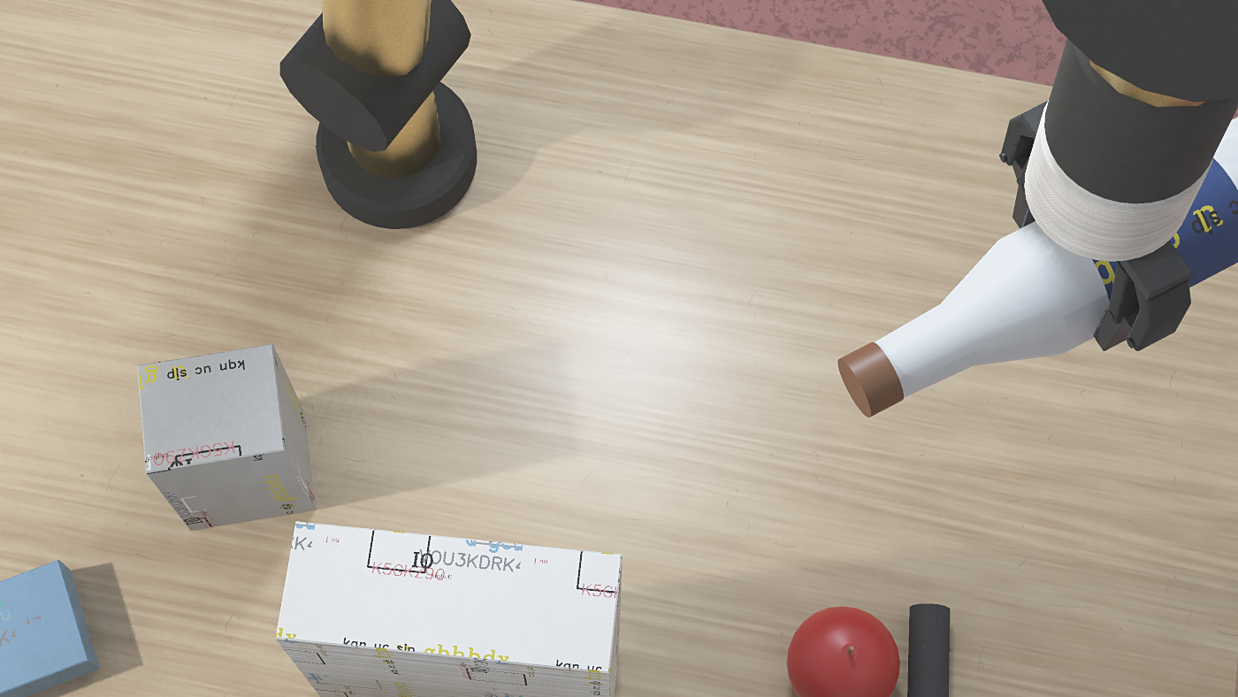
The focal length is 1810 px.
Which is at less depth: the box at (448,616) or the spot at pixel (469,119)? The box at (448,616) sits closer.
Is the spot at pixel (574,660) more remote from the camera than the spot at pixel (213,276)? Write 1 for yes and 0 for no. 0
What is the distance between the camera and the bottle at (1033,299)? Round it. 81 centimetres or so.
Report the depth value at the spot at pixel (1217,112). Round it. That's 64 centimetres.
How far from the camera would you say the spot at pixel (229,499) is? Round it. Roughly 110 centimetres from the viewpoint.
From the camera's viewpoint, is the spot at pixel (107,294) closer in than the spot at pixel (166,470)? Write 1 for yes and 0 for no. 0
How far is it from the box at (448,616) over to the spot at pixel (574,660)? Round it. Somewhere around 7 centimetres.
